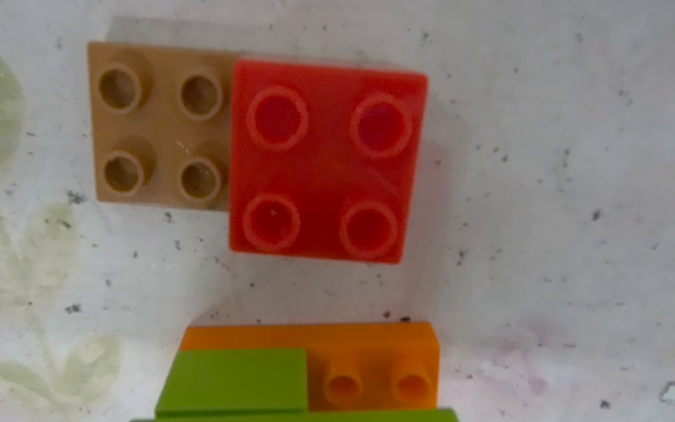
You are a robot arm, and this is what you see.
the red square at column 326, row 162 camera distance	0.08 m
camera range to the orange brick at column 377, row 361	0.11 m
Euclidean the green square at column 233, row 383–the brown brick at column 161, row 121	0.05 m
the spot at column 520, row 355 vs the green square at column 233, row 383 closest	the green square at column 233, row 383
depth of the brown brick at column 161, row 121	0.09 m
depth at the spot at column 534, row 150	0.11 m
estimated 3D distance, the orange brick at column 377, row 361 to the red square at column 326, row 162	0.06 m
